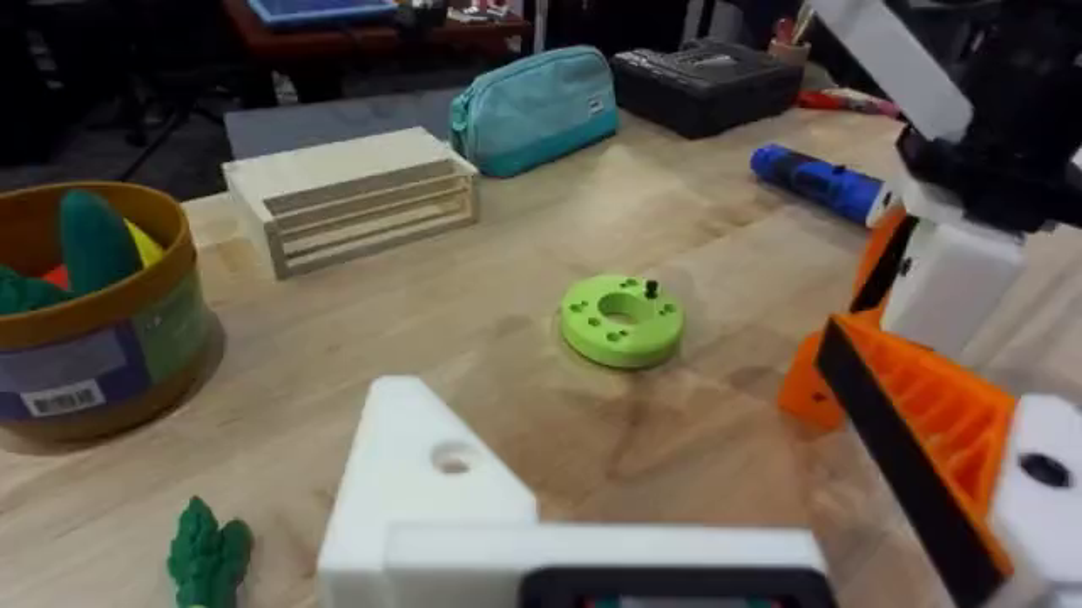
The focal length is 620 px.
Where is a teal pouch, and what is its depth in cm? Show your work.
Position in the image: (535, 108)
Endpoints: (513, 62), (552, 159)
Apparent size = sqrt((552 - 513)^2 + (159 - 62)^2) = 105 px
Actual size: about 10.6 cm
Depth = focal length * actual size / apparent size = 620 * 10.6 / 105 = 62.6 cm
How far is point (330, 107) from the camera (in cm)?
148.1
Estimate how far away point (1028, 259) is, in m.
0.58
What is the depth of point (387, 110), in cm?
147.1
